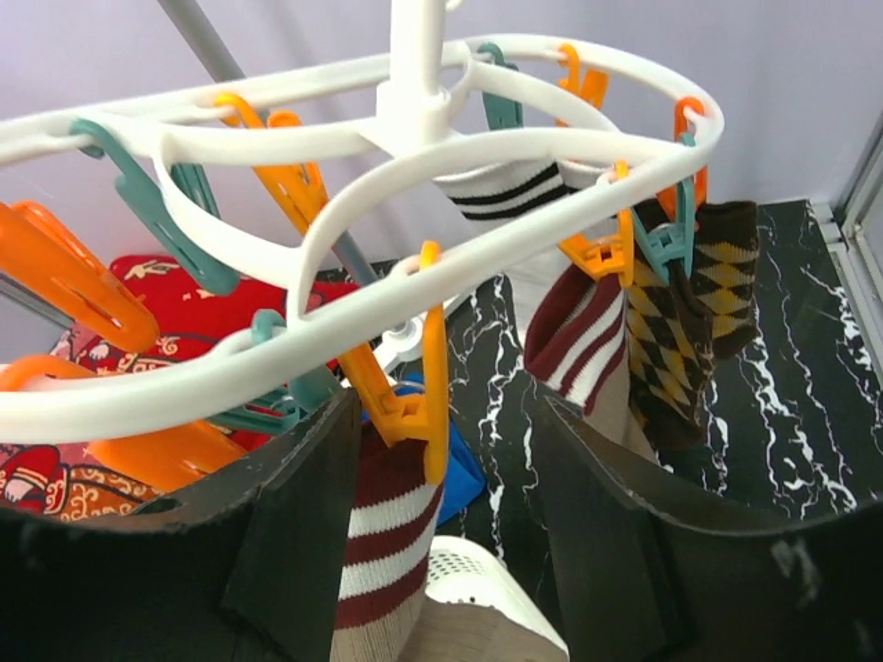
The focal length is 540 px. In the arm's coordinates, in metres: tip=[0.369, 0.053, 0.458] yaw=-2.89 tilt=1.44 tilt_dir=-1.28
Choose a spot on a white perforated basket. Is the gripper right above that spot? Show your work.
White perforated basket: at (464, 571)
Where the gripper would land: (446, 415)
Error right in the image ≈ -0.107 m (measured in the arm's xy plane; from this camera angle, the point appears right of the landing spot)
Error up in the image ≈ 0.025 m (measured in the arm's xy plane; from this camera angle, the point appears below the landing spot)
Image right, in the arm's axes = (cos(yaw), sin(yaw)) = (cos(-2.89), sin(-2.89)) = (-0.969, -0.249)
Image up, in the arm's axes = (-sin(yaw), cos(yaw)) = (0.249, -0.969)
Move = error right × image right + error up × image up = -0.107 × (-0.969, -0.249) + 0.025 × (0.249, -0.969) = (0.110, 0.002) m
Target = tip + move = (0.369, 0.053) + (0.110, 0.002) = (0.479, 0.055) m
Distance to move = √(0.110² + 0.002²) = 0.110 m
Lined up (within 0.02 m)? 0.110 ≥ 0.02, so no
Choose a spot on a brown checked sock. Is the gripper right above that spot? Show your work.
Brown checked sock: at (727, 244)
Where the gripper would land: (446, 415)
Error right in the image ≈ 0.119 m
Error up in the image ≈ 0.120 m
Image right, in the arm's axes = (cos(yaw), sin(yaw)) = (cos(-2.89), sin(-2.89)) = (-0.969, -0.249)
Image up, in the arm's axes = (-sin(yaw), cos(yaw)) = (0.249, -0.969)
Move = error right × image right + error up × image up = 0.119 × (-0.969, -0.249) + 0.120 × (0.249, -0.969) = (-0.085, -0.146) m
Target = tip + move = (0.369, 0.053) + (-0.085, -0.146) = (0.284, -0.093) m
Distance to move = √((-0.085)² + (-0.146)²) = 0.169 m
Lined up (within 0.02 m)? 0.169 ≥ 0.02, so no
